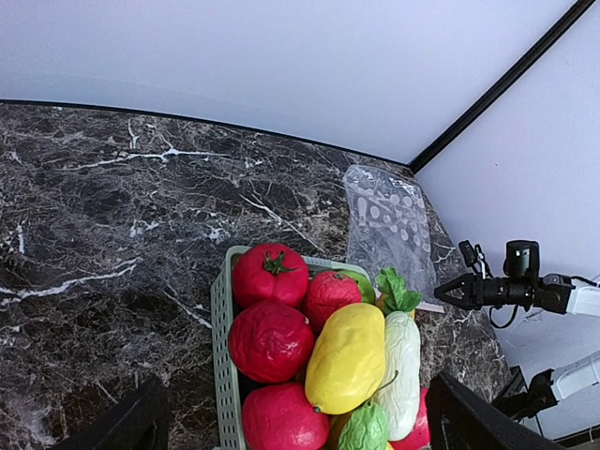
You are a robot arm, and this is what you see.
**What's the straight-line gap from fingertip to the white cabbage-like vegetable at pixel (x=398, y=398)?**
Approximately 19.9 cm.

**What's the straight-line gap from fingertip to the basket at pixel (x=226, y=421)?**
Approximately 24.3 cm.

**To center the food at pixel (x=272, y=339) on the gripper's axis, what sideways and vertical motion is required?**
1.9 cm to the left, then 9.3 cm down.

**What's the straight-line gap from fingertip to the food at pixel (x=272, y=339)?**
Approximately 15.5 cm.

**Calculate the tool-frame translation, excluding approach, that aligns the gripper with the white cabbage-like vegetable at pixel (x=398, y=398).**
9.0 cm to the right, then 14.8 cm down.

